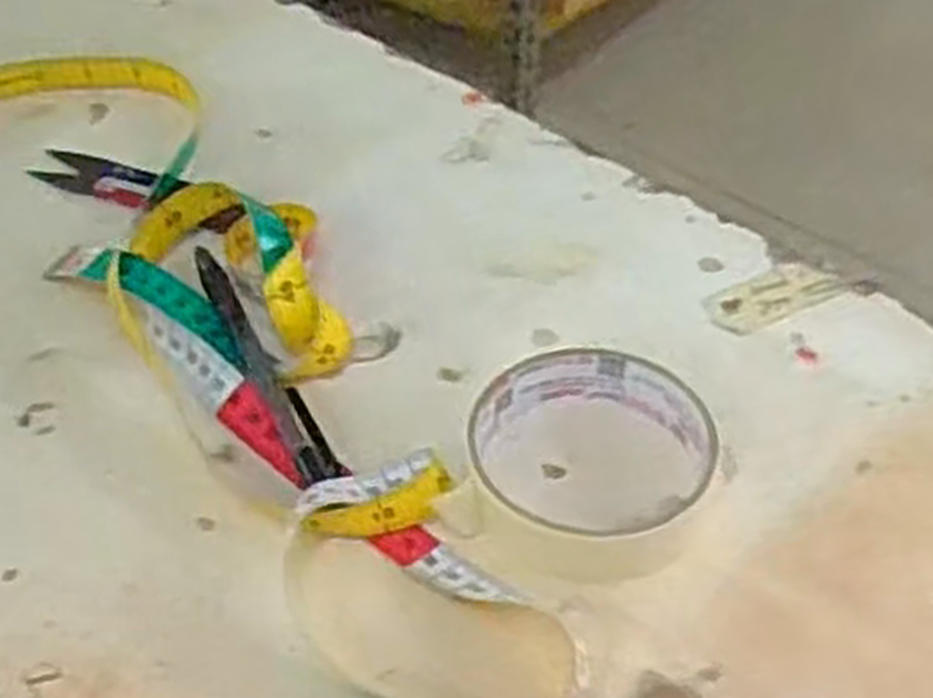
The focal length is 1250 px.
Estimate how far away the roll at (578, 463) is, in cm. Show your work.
Edge pixels: (466, 452), (721, 452)
Physical size ≈ 8.8 cm
Size in the image = 721 − 466 = 255 px
Depth = focal length × physical size / size in the image = 1250 × 8.8 / 255 = 43.1 cm
